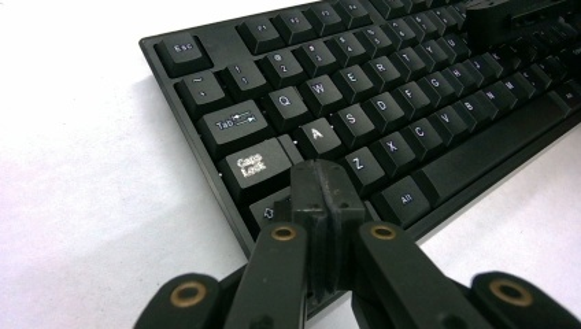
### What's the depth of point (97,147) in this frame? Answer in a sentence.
The picture puts point (97,147) at a depth of 11.7cm.

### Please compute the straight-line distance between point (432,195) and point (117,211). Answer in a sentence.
distance from point (432,195) to point (117,211) is roughly 12.3cm

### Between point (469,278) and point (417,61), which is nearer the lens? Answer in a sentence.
Of point (417,61) and point (469,278), the one in front from the camera's view is point (469,278).

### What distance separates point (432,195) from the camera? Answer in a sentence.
Point (432,195) appears at a camera distance of 12.2cm.

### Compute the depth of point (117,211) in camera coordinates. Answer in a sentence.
Point (117,211) is at a depth of 10.8cm.

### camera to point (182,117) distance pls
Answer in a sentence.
The distance from the camera to point (182,117) is 11.3cm.

